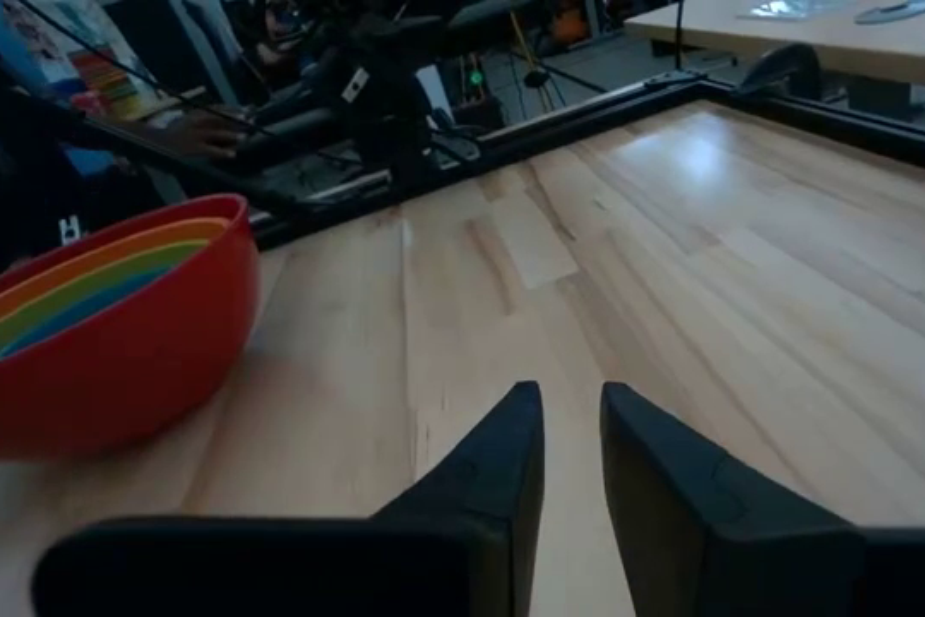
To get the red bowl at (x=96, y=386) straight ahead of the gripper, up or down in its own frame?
down
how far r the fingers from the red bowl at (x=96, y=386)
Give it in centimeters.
32.4 centimetres
